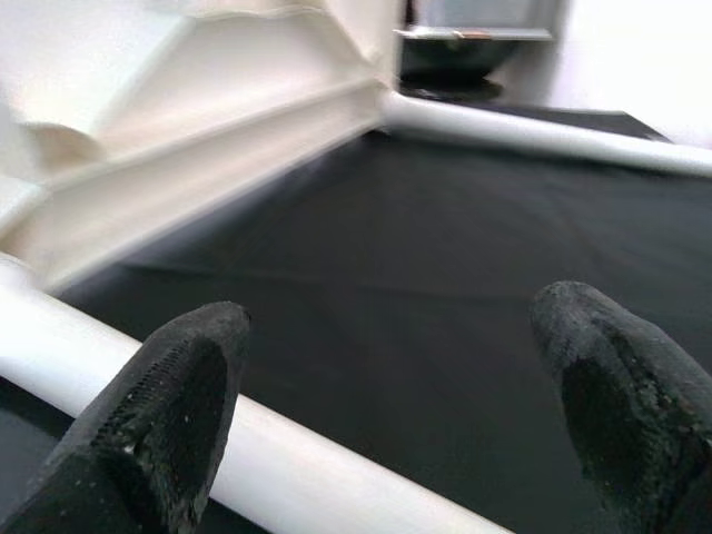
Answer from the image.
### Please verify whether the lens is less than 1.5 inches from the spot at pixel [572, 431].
Nope

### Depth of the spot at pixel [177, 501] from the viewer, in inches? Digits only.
2.7

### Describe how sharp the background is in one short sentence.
The background is blurry and out of focus.

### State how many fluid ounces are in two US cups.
16 fluid ounces

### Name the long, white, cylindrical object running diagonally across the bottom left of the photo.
a white pipe or tube

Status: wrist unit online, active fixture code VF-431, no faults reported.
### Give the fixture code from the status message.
VF-431

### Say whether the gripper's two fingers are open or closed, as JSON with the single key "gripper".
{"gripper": "open"}

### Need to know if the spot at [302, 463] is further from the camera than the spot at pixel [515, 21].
Nope

